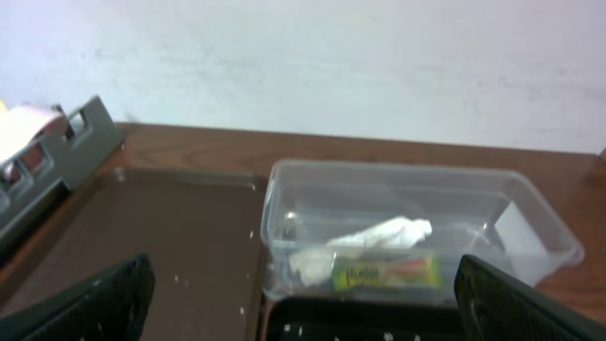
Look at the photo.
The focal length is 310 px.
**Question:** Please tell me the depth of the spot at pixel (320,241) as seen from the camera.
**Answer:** 16.5 inches.

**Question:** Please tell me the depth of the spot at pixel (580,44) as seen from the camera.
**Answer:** 19.6 inches.

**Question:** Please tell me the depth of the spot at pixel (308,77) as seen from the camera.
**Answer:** 22.0 inches.

